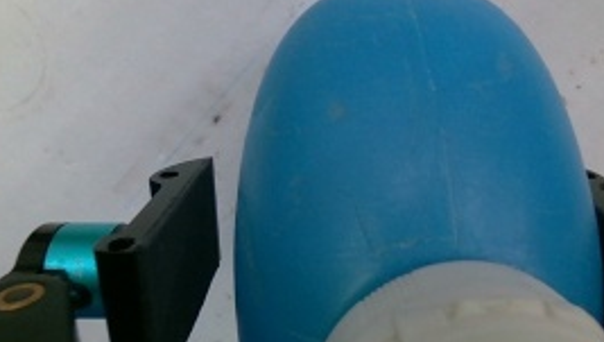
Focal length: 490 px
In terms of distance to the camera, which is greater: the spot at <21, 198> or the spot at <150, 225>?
spot at <21, 198>
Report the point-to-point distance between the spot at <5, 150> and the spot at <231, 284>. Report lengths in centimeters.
11.7
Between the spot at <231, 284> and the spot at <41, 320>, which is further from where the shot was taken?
spot at <231, 284>
